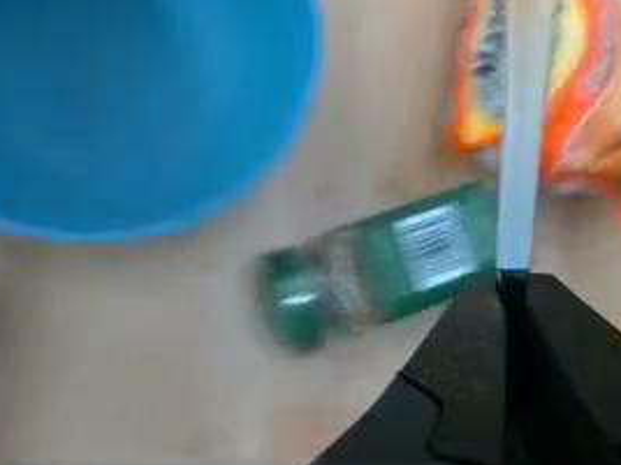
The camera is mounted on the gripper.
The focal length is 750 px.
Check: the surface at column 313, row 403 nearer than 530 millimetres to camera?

Yes.

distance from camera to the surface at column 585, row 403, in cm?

6.6 centimetres.

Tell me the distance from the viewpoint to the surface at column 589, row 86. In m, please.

0.323 metres.

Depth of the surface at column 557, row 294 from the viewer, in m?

0.095 metres.

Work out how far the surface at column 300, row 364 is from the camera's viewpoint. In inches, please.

12.8 inches.

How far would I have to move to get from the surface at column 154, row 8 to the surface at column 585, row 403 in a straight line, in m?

0.292 metres.

